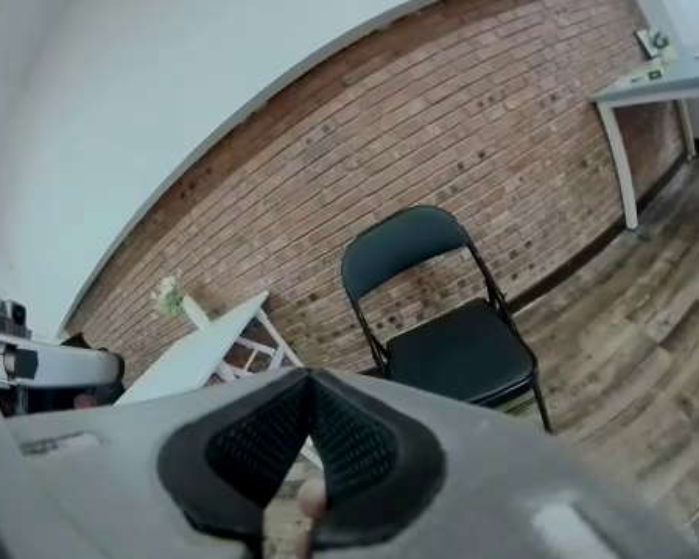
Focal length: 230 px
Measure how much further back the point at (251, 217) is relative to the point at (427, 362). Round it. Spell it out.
twenty-five centimetres

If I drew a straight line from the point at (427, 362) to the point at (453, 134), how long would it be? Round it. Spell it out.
eighty-four centimetres

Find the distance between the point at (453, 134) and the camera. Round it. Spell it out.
eighty-two centimetres

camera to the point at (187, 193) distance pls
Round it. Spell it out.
ninety-one centimetres

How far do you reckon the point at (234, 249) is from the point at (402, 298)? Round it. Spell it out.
eighty-two centimetres

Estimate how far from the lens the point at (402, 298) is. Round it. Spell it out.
one hundred eleven centimetres

